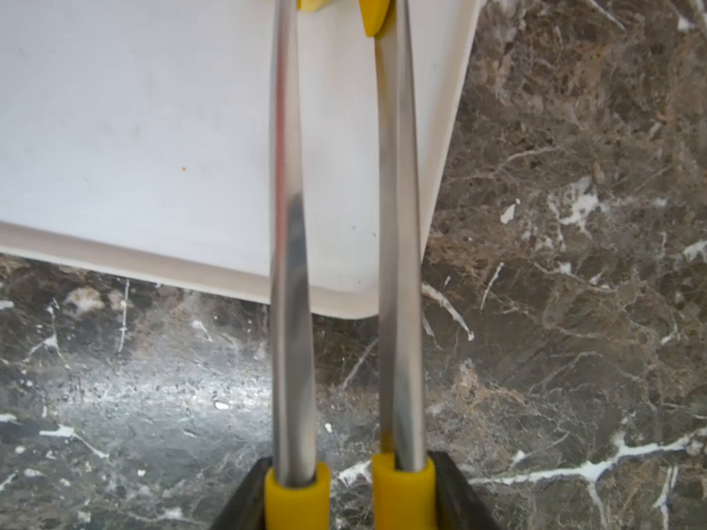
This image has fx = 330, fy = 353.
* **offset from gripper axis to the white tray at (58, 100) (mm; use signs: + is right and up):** -124, 90
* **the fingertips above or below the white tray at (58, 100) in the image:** below
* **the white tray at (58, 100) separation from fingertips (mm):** 178
